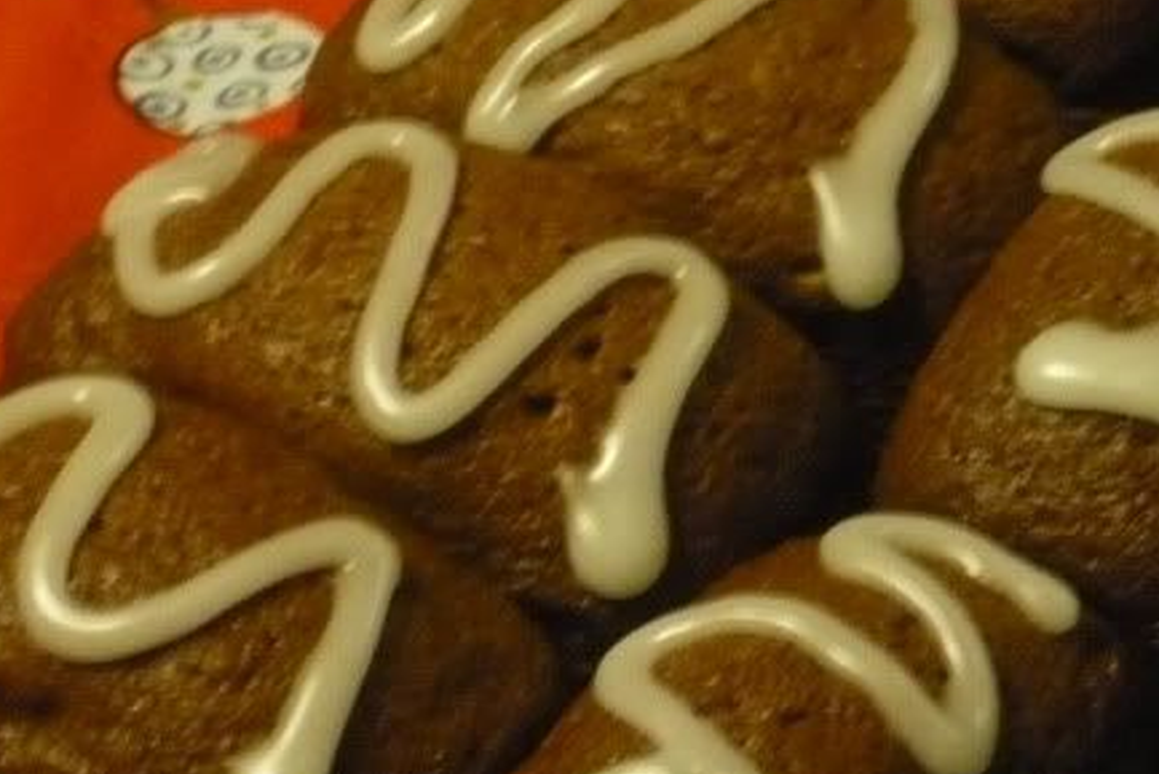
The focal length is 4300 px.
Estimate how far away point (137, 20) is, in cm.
68.5
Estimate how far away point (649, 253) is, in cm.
52.9
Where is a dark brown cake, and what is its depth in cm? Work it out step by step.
Location: (472, 352)
Edge pixels: (111, 228), (841, 483)
Span in the image = √((841 − 111)² + (483 − 228)²) = 773 px
Physical span ≈ 9.5 cm
Distance = focal length × physical span ÷ span in the image = 4300 × 9.5 ÷ 773 = 52.8 cm
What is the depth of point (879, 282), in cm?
54.2
